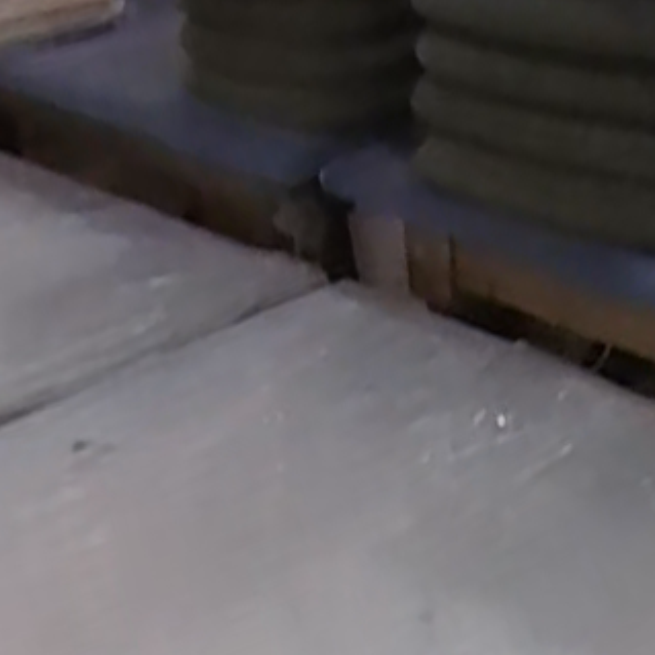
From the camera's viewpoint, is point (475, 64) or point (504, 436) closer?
point (504, 436)

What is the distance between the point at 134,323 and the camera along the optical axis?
5.147ft

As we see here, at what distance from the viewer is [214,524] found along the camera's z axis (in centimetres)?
115.5

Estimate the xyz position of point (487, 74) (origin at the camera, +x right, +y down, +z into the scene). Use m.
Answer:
(0.178, -0.278, 1.426)

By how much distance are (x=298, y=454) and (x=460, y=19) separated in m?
0.518

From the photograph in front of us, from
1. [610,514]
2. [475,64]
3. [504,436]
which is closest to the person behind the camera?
[610,514]

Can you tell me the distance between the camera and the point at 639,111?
1.247m

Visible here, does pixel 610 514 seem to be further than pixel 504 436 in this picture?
No

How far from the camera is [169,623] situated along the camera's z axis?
3.432ft

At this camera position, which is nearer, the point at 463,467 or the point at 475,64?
the point at 463,467

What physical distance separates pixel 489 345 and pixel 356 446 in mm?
275

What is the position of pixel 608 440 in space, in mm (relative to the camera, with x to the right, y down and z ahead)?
(276, 111, 1221)

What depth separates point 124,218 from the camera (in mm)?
1955

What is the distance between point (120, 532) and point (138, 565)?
57 mm

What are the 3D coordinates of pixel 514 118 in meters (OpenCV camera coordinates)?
(0.195, -0.216, 1.331)

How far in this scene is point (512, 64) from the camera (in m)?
1.395

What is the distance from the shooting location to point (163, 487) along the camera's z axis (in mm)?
1229

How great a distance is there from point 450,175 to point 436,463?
1.301 ft

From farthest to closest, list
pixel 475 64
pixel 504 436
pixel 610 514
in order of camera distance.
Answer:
pixel 475 64
pixel 504 436
pixel 610 514

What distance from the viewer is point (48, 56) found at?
7.390ft

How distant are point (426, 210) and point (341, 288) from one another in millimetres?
154

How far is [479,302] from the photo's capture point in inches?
59.77

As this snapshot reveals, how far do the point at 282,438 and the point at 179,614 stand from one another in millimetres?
273
